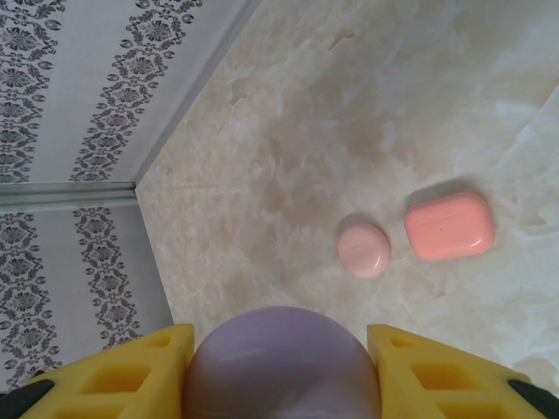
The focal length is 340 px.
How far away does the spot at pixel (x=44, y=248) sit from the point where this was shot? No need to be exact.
0.61 m
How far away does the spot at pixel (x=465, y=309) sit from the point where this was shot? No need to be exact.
0.26 m
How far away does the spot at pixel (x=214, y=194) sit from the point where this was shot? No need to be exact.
0.49 m
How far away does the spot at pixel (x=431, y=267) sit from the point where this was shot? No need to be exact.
0.28 m
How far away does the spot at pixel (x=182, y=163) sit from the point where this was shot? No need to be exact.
0.54 m
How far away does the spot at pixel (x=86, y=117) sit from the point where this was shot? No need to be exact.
0.51 m
